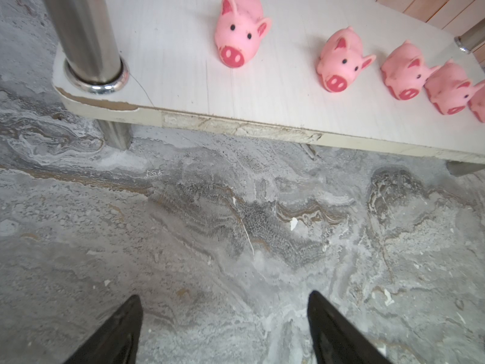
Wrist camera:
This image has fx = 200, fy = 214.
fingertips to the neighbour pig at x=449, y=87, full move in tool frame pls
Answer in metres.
0.220 to the right, 0.079 up, 0.156 forward
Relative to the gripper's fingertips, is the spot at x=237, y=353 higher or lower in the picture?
lower
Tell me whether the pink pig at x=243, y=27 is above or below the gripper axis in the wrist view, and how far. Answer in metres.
0.113 up
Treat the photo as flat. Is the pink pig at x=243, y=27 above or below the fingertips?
above
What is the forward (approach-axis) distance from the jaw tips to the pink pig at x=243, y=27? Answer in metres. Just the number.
0.090
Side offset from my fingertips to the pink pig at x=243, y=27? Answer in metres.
0.011 to the right
